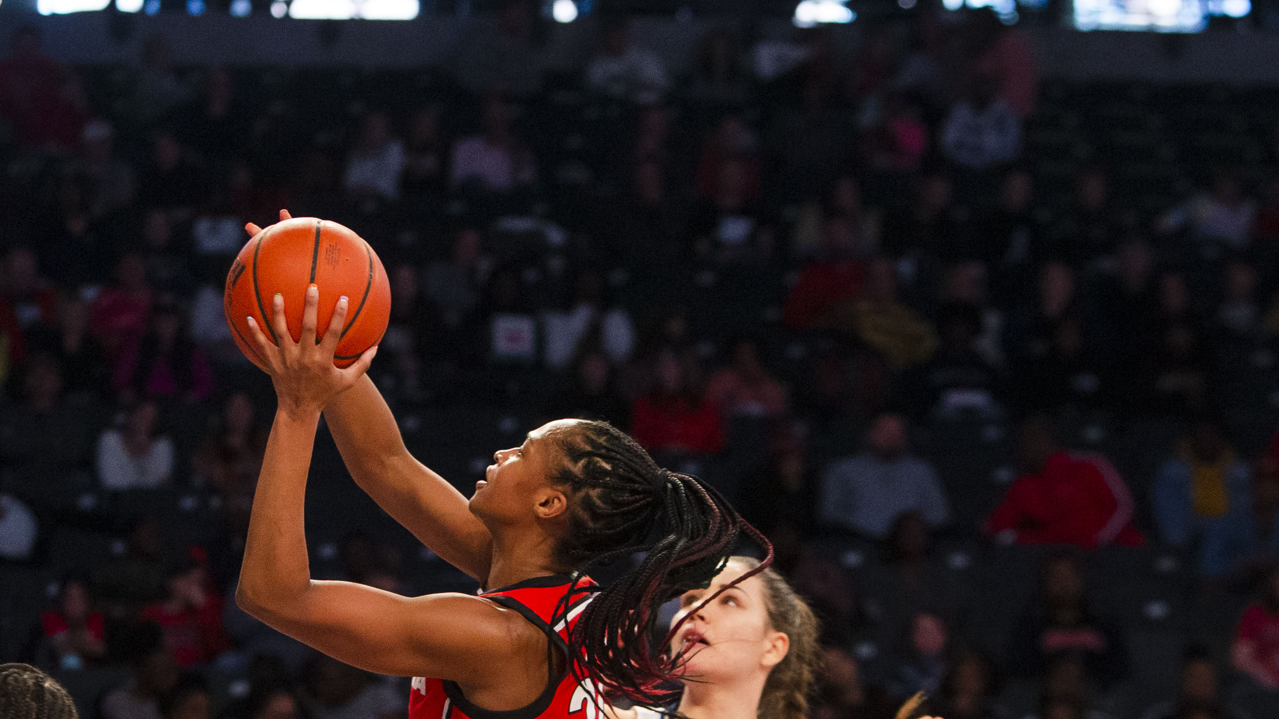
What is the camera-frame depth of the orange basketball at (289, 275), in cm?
716.0
